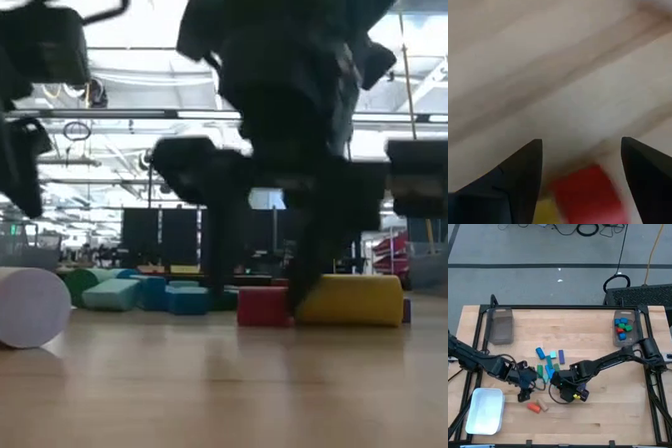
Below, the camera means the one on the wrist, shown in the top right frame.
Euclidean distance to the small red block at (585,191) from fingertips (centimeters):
2.2
